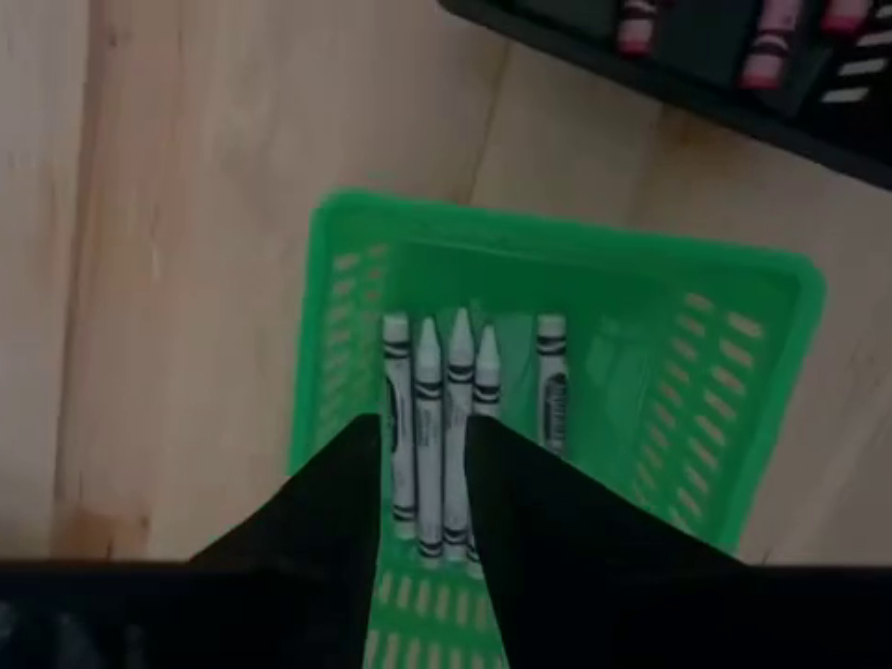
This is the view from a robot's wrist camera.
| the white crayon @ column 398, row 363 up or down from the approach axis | down |
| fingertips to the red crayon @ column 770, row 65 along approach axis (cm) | 8 |
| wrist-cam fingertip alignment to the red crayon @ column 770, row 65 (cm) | 10 right, 7 up |
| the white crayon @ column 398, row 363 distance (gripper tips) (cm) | 9 |
